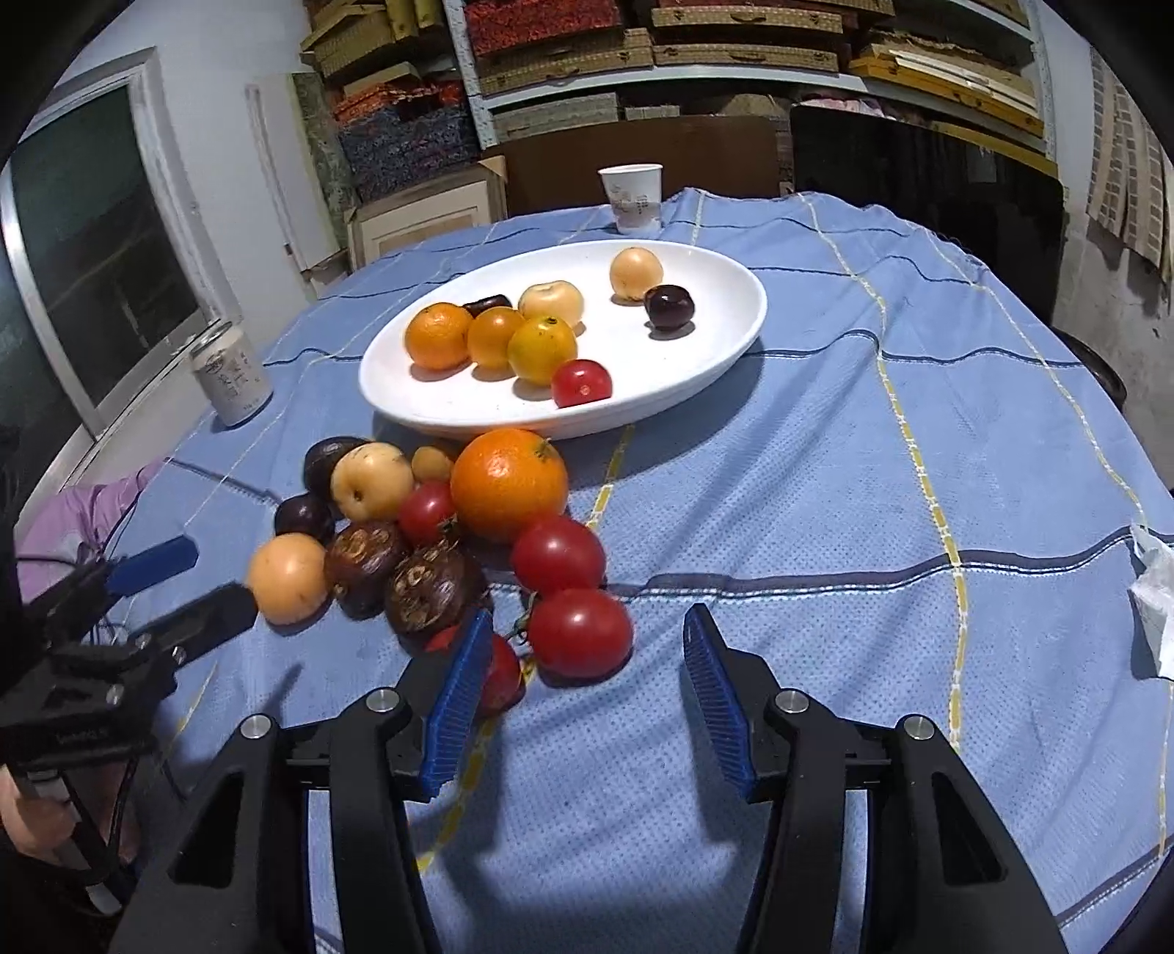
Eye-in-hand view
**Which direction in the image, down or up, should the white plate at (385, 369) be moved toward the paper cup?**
up

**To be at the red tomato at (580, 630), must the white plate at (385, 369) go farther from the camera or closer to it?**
closer

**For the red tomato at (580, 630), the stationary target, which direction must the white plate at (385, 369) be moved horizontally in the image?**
right

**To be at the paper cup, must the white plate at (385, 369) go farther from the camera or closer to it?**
farther

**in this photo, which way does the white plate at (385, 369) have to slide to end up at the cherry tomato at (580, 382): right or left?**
right

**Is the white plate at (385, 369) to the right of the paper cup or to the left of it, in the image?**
left

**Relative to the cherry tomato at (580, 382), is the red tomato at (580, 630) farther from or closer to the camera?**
closer

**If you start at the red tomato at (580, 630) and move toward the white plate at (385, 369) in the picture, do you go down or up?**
up

